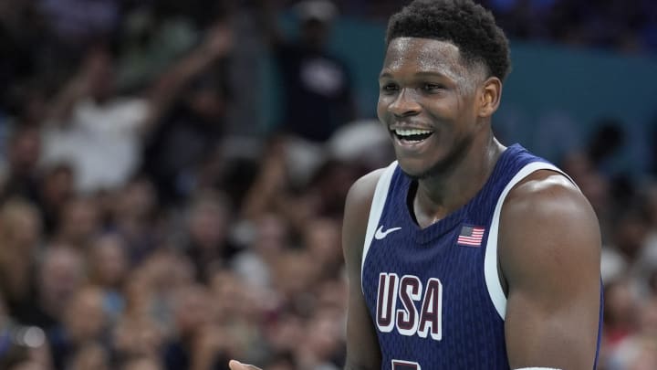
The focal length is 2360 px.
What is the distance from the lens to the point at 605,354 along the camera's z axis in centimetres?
1523

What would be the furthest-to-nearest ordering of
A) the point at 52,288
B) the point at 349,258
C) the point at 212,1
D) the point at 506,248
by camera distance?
the point at 212,1 → the point at 52,288 → the point at 349,258 → the point at 506,248

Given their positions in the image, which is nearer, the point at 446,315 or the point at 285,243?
the point at 446,315

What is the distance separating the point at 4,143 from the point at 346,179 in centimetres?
276

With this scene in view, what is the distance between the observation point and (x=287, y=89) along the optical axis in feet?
61.5

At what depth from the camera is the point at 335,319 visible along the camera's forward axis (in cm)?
1445

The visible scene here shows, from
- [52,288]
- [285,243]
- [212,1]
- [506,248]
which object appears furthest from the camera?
[212,1]

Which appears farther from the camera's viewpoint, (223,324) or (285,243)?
(285,243)

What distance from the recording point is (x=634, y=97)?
21.7 meters

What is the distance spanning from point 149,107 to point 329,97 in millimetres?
1799

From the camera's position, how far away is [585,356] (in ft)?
18.7

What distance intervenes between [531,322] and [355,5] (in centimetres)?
1711

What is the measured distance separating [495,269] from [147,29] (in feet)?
42.1

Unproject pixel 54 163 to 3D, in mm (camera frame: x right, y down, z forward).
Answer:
(-1897, -152, 16297)

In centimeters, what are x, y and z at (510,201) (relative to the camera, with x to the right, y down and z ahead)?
(47, 4, 602)

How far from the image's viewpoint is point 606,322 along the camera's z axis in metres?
15.9

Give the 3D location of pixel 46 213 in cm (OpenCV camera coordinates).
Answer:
(-186, 19, 1551)

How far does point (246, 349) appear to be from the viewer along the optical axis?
13.7 metres

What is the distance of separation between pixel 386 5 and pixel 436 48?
1624 centimetres

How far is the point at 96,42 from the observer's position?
18.3 metres

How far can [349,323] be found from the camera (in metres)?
7.04

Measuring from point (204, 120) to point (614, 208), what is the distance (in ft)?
14.6

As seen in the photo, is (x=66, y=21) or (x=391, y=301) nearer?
(x=391, y=301)
